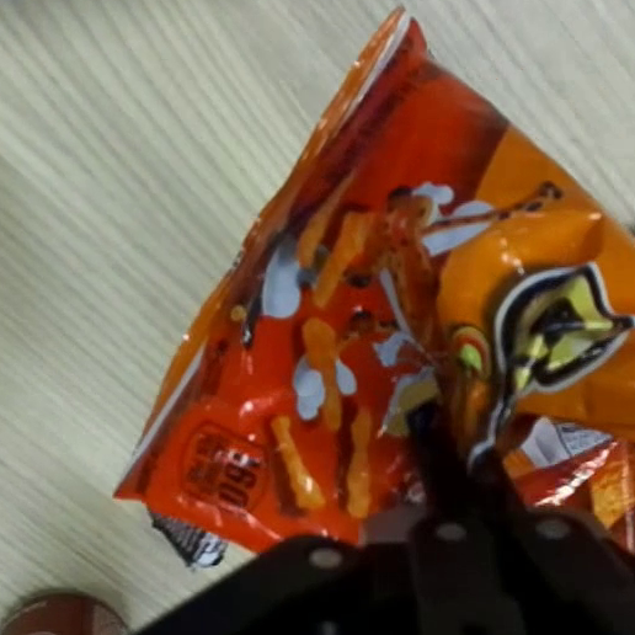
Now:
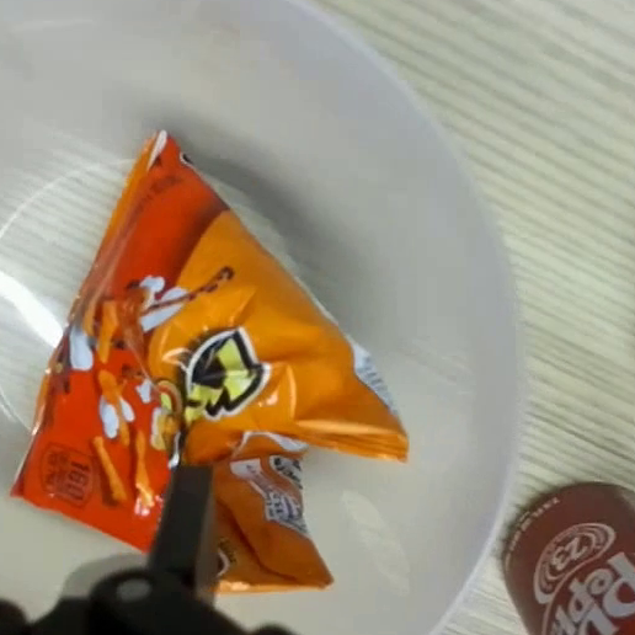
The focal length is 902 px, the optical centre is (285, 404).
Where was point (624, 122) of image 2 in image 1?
[157, 308]
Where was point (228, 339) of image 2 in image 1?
moved
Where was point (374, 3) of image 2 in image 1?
out of view
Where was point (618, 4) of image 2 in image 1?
[171, 221]
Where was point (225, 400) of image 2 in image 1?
moved
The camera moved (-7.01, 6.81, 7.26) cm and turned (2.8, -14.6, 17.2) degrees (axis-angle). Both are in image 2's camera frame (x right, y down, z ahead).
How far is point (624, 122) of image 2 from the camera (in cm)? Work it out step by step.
Match in image 1: (157, 308)
Lens distortion: small
Without the rotation = (157, 308) rotated by (-2.8, 14.6, -17.2) degrees = (369, 360)
Shift in x = 369 - 624 = -255 px
Pixels from centre = 369 - 285 = 84 px
Depth = (focal length * move right - pixels from centre * move ahead) / shift = (902 * (-7.01) - 84 * 7.26) / (-255) = (-6323.02 - 609.84) / (-255) = -6932.86 / (-255) = 27.2 cm
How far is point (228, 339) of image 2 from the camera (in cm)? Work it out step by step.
Match in image 1: it moved, so can't triangulate
Depth by eye ~ 21.5 cm
